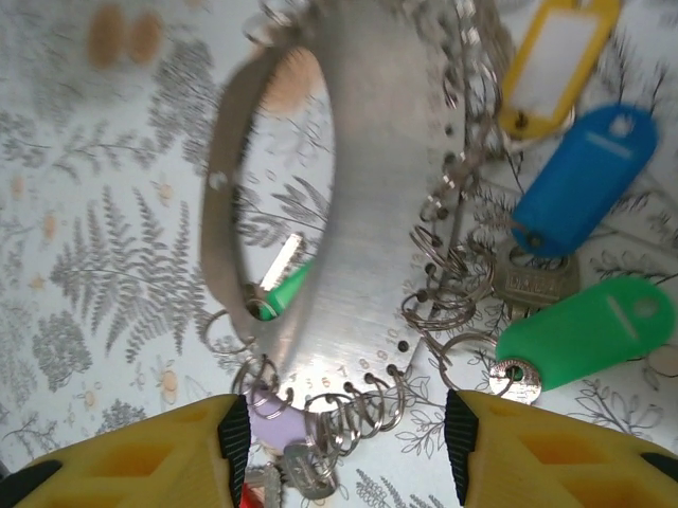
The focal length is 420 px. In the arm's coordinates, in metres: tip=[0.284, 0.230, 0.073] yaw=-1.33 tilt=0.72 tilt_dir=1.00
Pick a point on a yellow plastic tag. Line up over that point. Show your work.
Yellow plastic tag: pixel (568, 34)
Going straight down, the gripper lands at: (433, 363)
Offset right in the picture ≈ 0.046 m
Offset up in the picture ≈ 0.102 m
Picture right, in the arm's axes = (cos(yaw), sin(yaw)) = (cos(-1.33), sin(-1.33)) = (0.238, -0.971)
Picture up, in the arm's axes = (-sin(yaw), cos(yaw)) = (0.971, 0.238)
Move = offset right × picture right + offset up × picture up = 0.046 × (0.238, -0.971) + 0.102 × (0.971, 0.238) = (0.110, -0.020) m
New position = tip + move = (0.284, 0.230) + (0.110, -0.020) = (0.394, 0.210) m
Distance to move = √(0.110² + (-0.020)²) = 0.112 m
Lined up already (within 0.02 m)? 0.112 ≥ 0.02, so no
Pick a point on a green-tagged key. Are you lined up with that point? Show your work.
Green-tagged key: pixel (608, 325)
Going straight down, the gripper lands at: (433, 363)
Offset right in the picture ≈ 0.052 m
Offset up in the picture ≈ 0.016 m
Picture right, in the arm's axes = (cos(yaw), sin(yaw)) = (cos(-1.33), sin(-1.33)) = (0.238, -0.971)
Picture up, in the arm's axes = (-sin(yaw), cos(yaw)) = (0.971, 0.238)
Move = offset right × picture right + offset up × picture up = 0.052 × (0.238, -0.971) + 0.016 × (0.971, 0.238) = (0.028, -0.047) m
New position = tip + move = (0.284, 0.230) + (0.028, -0.047) = (0.312, 0.183) m
Distance to move = √(0.028² + (-0.047)²) = 0.055 m
Lined up (within 0.02 m)? 0.055 ≥ 0.02, so no
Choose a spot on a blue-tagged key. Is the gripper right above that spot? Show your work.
Blue-tagged key: pixel (608, 145)
Going straight down, the gripper lands at: (433, 363)
Offset right in the picture ≈ 0.054 m
Offset up in the picture ≈ 0.066 m
Picture right, in the arm's axes = (cos(yaw), sin(yaw)) = (cos(-1.33), sin(-1.33)) = (0.238, -0.971)
Picture up, in the arm's axes = (-sin(yaw), cos(yaw)) = (0.971, 0.238)
Move = offset right × picture right + offset up × picture up = 0.054 × (0.238, -0.971) + 0.066 × (0.971, 0.238) = (0.077, -0.037) m
New position = tip + move = (0.284, 0.230) + (0.077, -0.037) = (0.361, 0.193) m
Distance to move = √(0.077² + (-0.037)²) = 0.085 m
Lined up (within 0.02 m)? 0.085 ≥ 0.02, so no
